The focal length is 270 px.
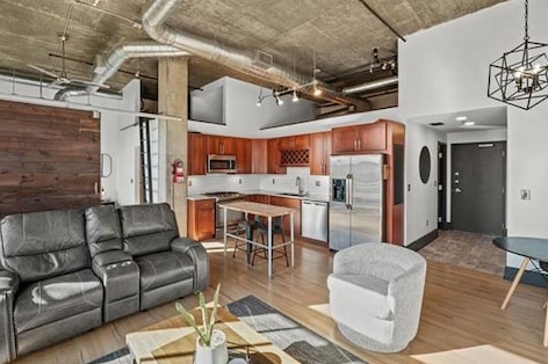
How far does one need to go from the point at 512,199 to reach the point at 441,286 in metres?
1.60

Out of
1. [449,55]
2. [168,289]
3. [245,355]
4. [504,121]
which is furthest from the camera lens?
[504,121]

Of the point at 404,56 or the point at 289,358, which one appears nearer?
the point at 289,358

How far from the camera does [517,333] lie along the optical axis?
278 cm

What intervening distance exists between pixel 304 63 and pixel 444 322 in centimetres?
495

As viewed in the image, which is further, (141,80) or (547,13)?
(141,80)

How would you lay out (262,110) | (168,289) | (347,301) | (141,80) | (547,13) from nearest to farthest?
(347,301) < (168,289) < (547,13) < (141,80) < (262,110)

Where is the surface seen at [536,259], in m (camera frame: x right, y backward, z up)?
(2.30, -2.58, -0.67)

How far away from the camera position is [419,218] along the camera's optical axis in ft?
18.1

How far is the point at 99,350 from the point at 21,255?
1.23m

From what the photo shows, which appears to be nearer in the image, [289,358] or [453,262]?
[289,358]

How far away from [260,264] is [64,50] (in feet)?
17.5

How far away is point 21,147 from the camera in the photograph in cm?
519

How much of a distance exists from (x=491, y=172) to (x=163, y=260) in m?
7.02

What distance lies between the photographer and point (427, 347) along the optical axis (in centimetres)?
253

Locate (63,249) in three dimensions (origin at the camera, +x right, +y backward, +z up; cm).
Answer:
(-225, -281, -71)

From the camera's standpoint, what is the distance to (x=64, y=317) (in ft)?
7.69

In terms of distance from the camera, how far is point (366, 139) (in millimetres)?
4839

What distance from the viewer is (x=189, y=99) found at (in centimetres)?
698

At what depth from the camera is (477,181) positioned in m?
6.57

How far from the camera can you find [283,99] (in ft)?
25.1

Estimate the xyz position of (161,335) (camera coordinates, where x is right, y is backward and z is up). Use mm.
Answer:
(-769, -1860, -1040)

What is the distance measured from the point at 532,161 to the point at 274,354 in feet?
13.8
